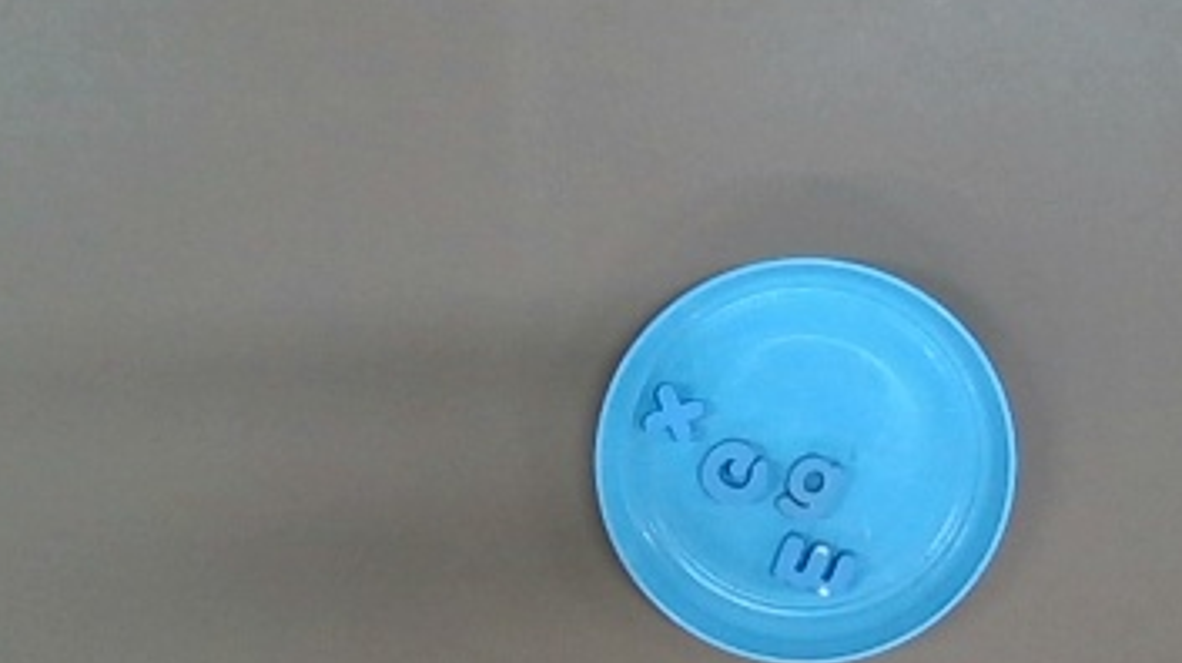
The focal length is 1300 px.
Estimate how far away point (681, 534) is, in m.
0.633
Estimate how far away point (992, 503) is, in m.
0.615
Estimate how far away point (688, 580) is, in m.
0.632
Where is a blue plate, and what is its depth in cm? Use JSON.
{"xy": [805, 467], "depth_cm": 62.9}
